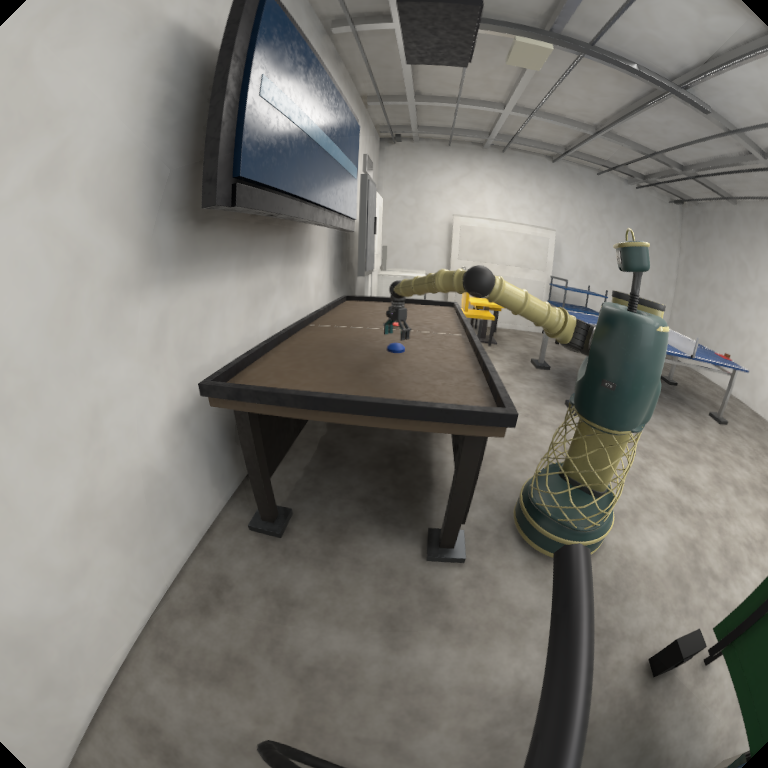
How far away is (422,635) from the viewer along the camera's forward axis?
0.939 m

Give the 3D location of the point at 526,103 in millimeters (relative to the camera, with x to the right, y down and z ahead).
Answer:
(1874, -3690, 2687)

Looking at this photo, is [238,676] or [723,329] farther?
[723,329]

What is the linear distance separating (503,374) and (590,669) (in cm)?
362.1

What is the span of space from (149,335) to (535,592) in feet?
6.233

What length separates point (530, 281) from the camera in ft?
17.172

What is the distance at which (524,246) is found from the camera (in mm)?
4995

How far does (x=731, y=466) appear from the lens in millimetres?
1608

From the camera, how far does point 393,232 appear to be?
548.5 cm

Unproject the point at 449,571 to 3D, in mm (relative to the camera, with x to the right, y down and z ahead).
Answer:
(294, 841, 1227)

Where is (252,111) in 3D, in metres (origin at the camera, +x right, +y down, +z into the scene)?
(-0.430, -0.890, 0.697)

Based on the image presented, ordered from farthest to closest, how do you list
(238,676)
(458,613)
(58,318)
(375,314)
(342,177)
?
(375,314), (342,177), (458,613), (238,676), (58,318)

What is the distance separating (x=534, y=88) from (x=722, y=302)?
519.7cm

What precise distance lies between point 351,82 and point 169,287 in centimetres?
368.2

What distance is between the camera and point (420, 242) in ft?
18.041

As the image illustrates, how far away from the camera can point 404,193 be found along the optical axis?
16.895 ft

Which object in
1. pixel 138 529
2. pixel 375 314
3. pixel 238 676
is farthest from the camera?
pixel 375 314

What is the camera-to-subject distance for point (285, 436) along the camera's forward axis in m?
1.685

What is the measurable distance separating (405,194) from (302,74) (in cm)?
482.6

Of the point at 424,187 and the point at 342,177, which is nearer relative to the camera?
the point at 342,177

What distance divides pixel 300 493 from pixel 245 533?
15.93 inches

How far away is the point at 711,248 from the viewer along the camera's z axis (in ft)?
11.281

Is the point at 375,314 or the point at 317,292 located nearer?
the point at 375,314
